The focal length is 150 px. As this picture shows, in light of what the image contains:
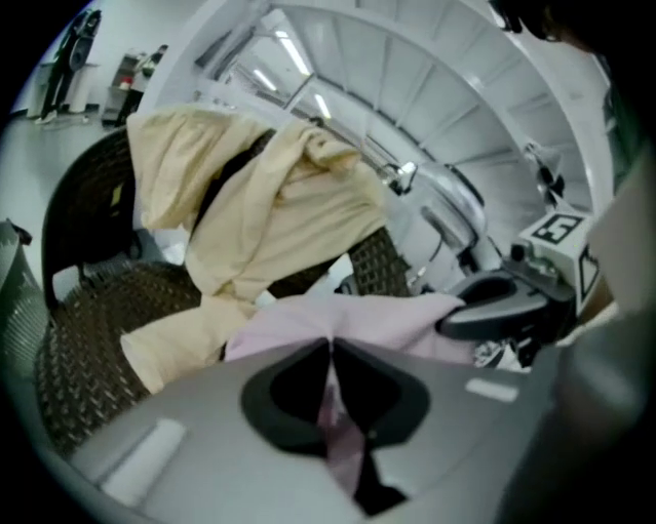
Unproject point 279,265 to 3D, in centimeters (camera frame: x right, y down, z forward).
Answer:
(-8.1, 0.5, 25.3)

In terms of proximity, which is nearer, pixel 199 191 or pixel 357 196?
pixel 199 191

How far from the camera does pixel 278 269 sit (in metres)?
0.26

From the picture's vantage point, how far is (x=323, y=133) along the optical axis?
8.32 inches

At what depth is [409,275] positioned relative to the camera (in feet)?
0.99

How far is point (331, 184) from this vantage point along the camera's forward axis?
238 millimetres

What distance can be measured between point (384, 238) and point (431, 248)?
0.15 meters

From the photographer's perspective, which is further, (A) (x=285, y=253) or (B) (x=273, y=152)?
(A) (x=285, y=253)

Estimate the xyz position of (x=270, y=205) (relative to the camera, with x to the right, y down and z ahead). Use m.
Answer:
(-0.078, -0.077, 0.197)

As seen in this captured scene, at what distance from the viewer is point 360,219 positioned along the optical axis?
24.5 cm

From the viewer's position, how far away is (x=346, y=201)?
0.803 feet

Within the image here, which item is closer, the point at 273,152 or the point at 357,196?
the point at 273,152

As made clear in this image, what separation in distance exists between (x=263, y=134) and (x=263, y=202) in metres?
0.14

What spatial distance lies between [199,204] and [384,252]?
0.32 m

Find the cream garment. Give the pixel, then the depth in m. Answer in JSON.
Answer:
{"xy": [276, 208], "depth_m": 0.230}

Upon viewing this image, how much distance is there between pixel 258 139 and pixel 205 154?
0.10 meters

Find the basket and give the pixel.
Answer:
(91, 337)

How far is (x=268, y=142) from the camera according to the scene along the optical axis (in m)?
0.20

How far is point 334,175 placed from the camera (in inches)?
9.38
